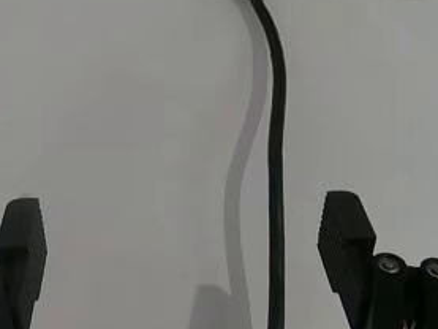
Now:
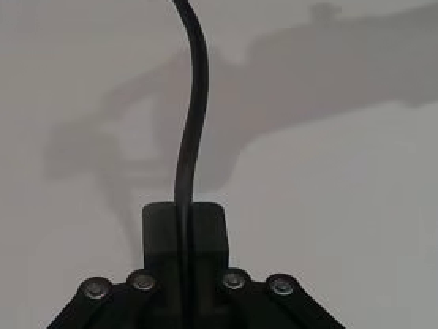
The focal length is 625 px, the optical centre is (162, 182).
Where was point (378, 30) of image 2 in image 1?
out of view
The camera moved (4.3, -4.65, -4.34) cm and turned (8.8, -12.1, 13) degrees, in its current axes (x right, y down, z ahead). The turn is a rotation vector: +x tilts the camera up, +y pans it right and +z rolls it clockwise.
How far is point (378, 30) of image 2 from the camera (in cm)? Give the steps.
In image 1: out of view, so can't triangulate
Depth by eye ≈ 33.4 cm
